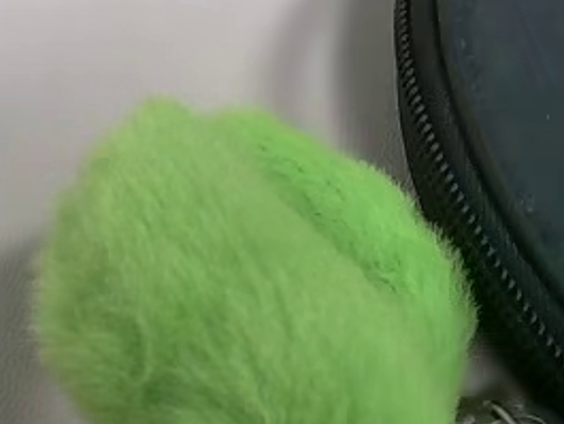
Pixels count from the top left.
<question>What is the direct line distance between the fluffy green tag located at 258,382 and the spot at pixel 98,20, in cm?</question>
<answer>They're about 10.4 cm apart.</answer>
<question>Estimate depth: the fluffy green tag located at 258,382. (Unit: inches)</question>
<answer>I'd estimate 2.3 in.</answer>
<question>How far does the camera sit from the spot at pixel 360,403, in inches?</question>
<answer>Maybe 2.4 in.</answer>
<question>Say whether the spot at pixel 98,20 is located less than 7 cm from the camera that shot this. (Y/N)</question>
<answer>N</answer>
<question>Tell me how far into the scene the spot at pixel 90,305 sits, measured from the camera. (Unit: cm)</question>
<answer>Estimated at 6.4 cm.</answer>
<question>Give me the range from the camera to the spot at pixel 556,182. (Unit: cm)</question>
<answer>12.0 cm from the camera.</answer>
